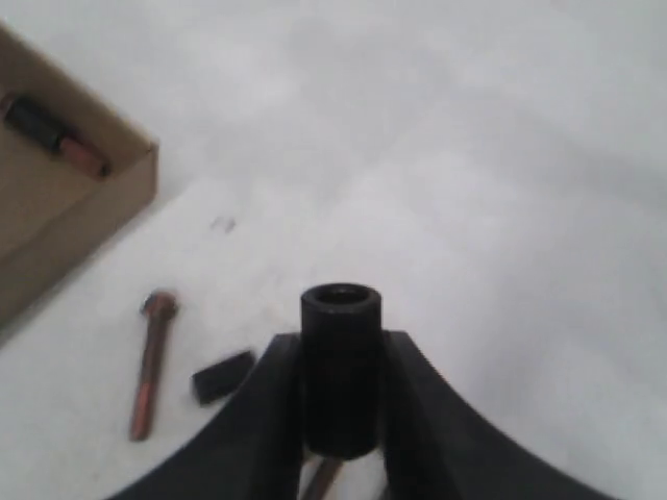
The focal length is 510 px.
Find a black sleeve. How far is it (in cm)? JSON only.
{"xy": [341, 333], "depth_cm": 10.6}
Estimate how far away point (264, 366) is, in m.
0.098
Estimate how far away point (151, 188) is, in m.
0.351
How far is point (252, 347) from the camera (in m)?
0.323
